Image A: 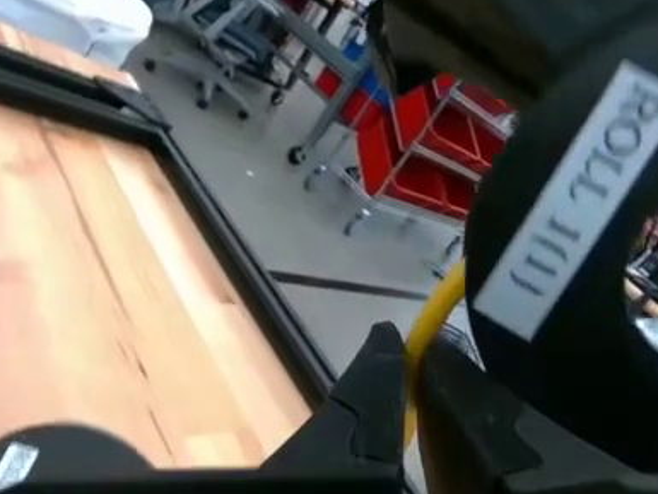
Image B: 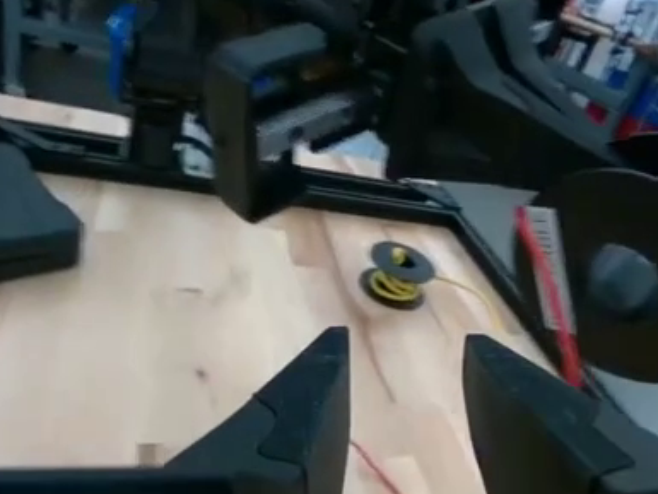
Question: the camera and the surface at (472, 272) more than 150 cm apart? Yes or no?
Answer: no

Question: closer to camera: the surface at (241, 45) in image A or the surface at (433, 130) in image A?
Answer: Between the surface at (241, 45) in image A and the surface at (433, 130) in image A, the one more in the foreground is the surface at (433, 130) in image A.

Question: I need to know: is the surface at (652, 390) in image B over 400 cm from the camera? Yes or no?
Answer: no

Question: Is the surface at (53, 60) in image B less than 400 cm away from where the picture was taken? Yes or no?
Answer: yes

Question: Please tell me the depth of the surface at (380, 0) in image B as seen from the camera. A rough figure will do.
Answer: The surface at (380, 0) in image B has a depth from the camera of 19 cm.

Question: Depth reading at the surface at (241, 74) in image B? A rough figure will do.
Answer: The z-distance from the camera to the surface at (241, 74) in image B is 14 cm.

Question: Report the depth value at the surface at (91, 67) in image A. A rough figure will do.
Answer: The range from the camera to the surface at (91, 67) in image A is 58 cm.

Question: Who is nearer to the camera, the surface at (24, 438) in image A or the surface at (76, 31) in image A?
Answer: Of the surface at (24, 438) in image A and the surface at (76, 31) in image A, the camera is closer to the surface at (24, 438) in image A.

